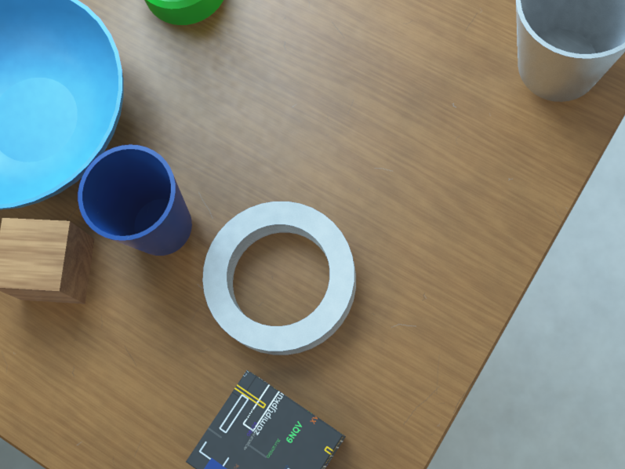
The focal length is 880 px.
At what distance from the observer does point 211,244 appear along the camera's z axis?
64.8 cm

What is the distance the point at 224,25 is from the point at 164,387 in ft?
0.969

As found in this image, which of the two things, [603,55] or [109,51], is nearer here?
[603,55]

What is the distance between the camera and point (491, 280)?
64.3 centimetres

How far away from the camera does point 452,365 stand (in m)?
0.631

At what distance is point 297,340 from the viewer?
62.3 cm

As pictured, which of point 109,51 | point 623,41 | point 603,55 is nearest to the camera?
point 603,55

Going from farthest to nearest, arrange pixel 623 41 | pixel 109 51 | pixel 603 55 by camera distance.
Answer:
1. pixel 109 51
2. pixel 623 41
3. pixel 603 55

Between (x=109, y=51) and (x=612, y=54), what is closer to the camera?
(x=612, y=54)

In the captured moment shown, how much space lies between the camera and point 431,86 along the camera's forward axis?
2.253 ft

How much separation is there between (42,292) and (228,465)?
0.184 meters

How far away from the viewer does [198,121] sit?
701 mm

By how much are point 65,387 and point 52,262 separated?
9.9cm

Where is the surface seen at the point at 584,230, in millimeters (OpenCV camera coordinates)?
(420, -7, 1354)

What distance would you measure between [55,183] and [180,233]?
115 millimetres

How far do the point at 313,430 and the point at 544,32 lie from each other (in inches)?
13.90

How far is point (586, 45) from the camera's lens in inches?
26.66

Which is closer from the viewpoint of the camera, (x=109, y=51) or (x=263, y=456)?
(x=263, y=456)

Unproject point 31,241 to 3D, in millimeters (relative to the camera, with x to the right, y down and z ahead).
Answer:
(-203, 5, 634)

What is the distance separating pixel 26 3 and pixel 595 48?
0.447 meters

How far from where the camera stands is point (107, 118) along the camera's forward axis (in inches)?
27.08

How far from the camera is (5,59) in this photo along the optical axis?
0.722 meters

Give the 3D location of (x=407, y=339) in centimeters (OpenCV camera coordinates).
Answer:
(6.9, 7.7, 63.9)
